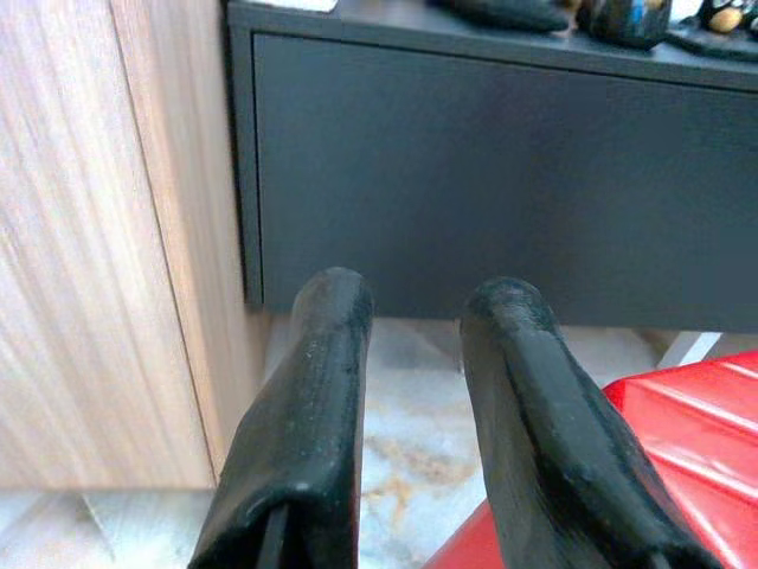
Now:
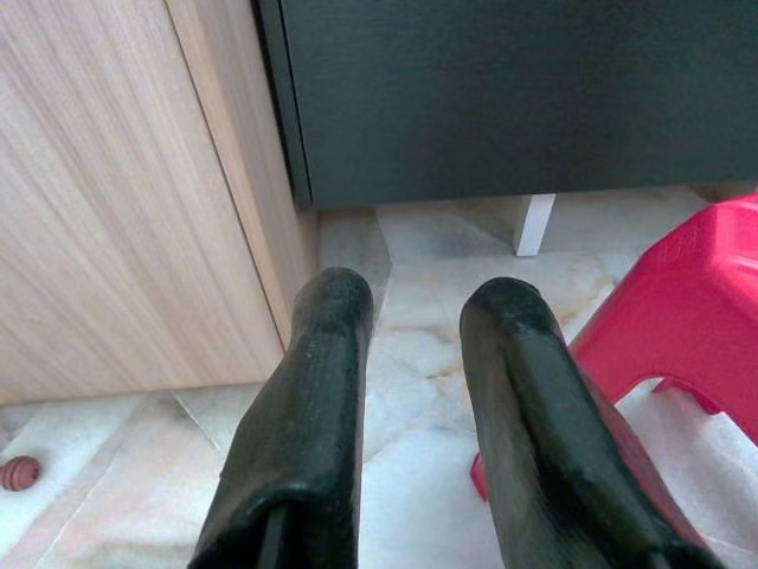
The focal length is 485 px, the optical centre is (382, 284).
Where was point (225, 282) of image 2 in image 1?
[157, 385]
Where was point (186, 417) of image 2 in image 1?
[89, 521]
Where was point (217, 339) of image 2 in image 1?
[139, 440]
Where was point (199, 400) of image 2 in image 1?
[109, 501]
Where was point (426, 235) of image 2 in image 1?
[376, 341]
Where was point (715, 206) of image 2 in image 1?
[625, 381]
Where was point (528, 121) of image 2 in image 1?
[477, 255]
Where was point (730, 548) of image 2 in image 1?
out of view
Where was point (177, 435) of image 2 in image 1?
[73, 542]
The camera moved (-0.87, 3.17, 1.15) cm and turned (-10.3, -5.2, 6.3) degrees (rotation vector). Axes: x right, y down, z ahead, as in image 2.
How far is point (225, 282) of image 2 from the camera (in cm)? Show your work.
Same point in image 1: (157, 385)
Lens distortion: small
Without the rotation = (157, 385) rotated by (10.3, 5.2, -6.3) degrees = (220, 315)
Shift in y = 315 - 282 = 33 px
Pixels from centre = 315 - 284 = 31 px
Depth = (focal length * move down - pixels from centre * move ahead) / shift = (485 * 3.17 - 31 * 1.15) / 33 = (1537.45 - 35.65) / 33 = 1501.8 / 33 = 45.5 cm
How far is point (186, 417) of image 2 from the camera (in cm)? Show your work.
Same point in image 1: (89, 521)
Lens distortion: small
Without the rotation = (89, 521) rotated by (10.3, 5.2, -6.3) degrees = (183, 437)
Shift in y = 437 - 417 = 20 px
Pixels from centre = 437 - 284 = 153 px
Depth = (focal length * move down - pixels from centre * move ahead) / shift = (485 * 3.17 - 153 * 1.15) / 20 = (1537.45 - 175.95) / 20 = 1361.5 / 20 = 68.1 cm
